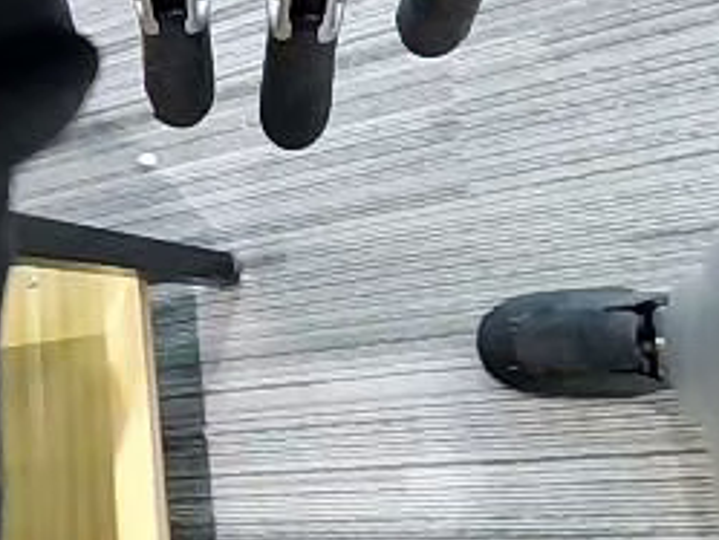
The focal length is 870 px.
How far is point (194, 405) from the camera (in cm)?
66.0
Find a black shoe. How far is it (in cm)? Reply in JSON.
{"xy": [587, 345], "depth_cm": 50.8}
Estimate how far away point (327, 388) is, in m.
0.610
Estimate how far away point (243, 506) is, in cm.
63.0
